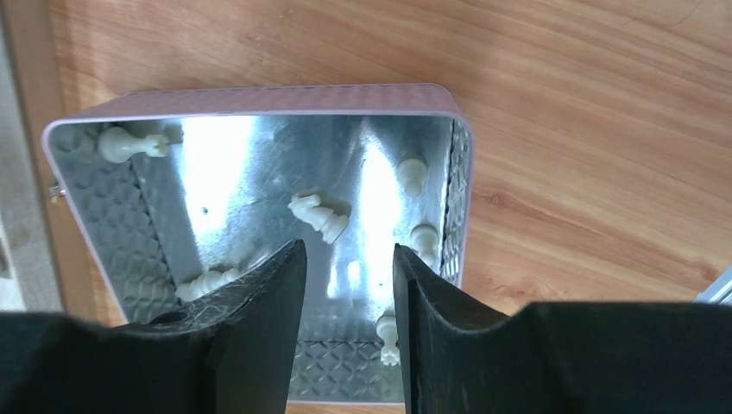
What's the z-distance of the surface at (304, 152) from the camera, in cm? Approximately 19.2 cm.
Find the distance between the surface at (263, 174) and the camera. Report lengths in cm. 19.9 cm from the camera.
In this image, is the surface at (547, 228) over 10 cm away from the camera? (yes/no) yes
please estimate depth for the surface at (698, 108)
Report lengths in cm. Its depth is about 17.3 cm.
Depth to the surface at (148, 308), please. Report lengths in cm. Roughly 20.9 cm from the viewpoint.
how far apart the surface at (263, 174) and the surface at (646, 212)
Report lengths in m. 0.209 m
